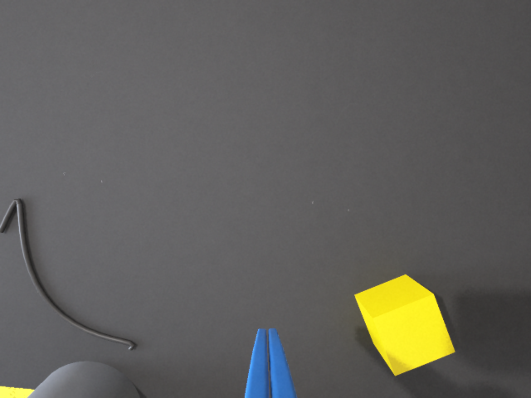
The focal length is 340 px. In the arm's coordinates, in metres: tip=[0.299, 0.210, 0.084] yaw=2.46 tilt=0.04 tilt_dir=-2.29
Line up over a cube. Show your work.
Cube: pixel (405, 323)
Spot straight below the gripper: (263, 262)
Offset right in the picture ≈ 0.095 m
Offset up in the picture ≈ -0.032 m
Picture right, in the arm's axes = (cos(yaw), sin(yaw)) = (cos(2.46), sin(2.46)) = (-0.777, 0.630)
Picture up, in the arm's axes = (-sin(yaw), cos(yaw)) = (-0.630, -0.777)
Move = offset right × picture right + offset up × picture up = 0.095 × (-0.777, 0.630) + (-0.032) × (-0.630, -0.777) = (-0.054, 0.085) m
New position = tip + move = (0.299, 0.210) + (-0.054, 0.085) = (0.245, 0.295) m
Length of the move = √((-0.054)² + 0.085²) = 0.101 m
Already lined up (within 0.02 m)? 0.101 ≥ 0.02, so no
